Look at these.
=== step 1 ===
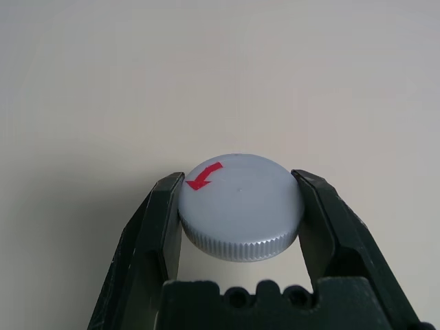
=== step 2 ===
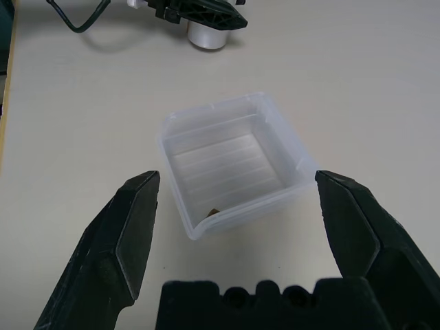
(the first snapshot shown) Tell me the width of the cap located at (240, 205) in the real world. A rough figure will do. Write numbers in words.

Five centimetres

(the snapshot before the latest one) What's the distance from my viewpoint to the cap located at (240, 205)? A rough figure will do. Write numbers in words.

Ten centimetres

